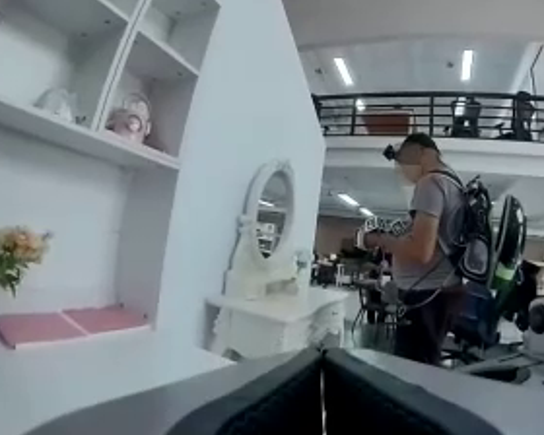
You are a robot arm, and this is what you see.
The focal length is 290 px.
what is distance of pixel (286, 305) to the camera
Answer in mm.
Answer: 1471 mm or so.
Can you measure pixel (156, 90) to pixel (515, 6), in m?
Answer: That's roughly 6.035 m.
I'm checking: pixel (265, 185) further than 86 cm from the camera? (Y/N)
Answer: Y
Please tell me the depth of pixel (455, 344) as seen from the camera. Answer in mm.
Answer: I'd estimate 2581 mm.
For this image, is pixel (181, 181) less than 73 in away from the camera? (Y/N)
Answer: Y
